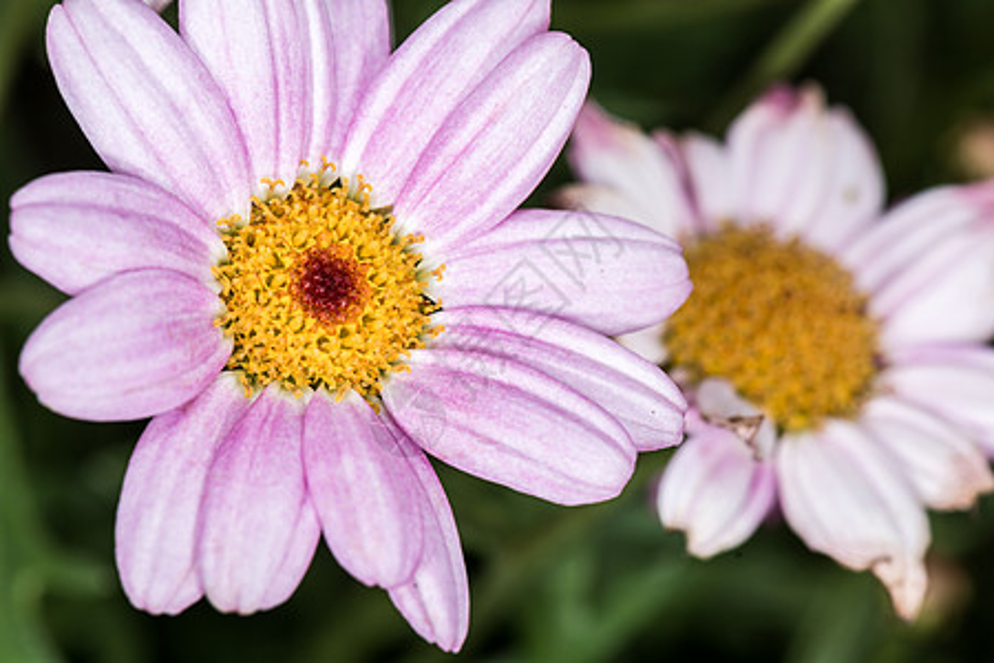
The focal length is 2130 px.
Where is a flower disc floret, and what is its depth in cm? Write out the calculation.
Location: (321, 290)
Endpoints: (252, 200), (385, 376)
Size in the image = sqrt((385 - 252)^2 + (376 - 200)^2) = 221 px
True size ≈ 1.5 cm
Depth = focal length * true size / size in the image = 2130 * 1.5 / 221 = 14.5 cm
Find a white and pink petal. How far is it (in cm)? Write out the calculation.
Location: (575, 365)
Endpoints: (447, 308), (681, 416)
Size in the image = sqrt((681 - 447)^2 + (416 - 308)^2) = 258 px
True size ≈ 1.7 cm
Depth = focal length * true size / size in the image = 2130 * 1.7 / 258 = 14.0 cm
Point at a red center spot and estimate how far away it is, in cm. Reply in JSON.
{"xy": [332, 286], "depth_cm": 14.5}
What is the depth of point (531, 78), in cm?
14.0
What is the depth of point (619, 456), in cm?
13.5
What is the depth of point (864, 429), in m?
0.165
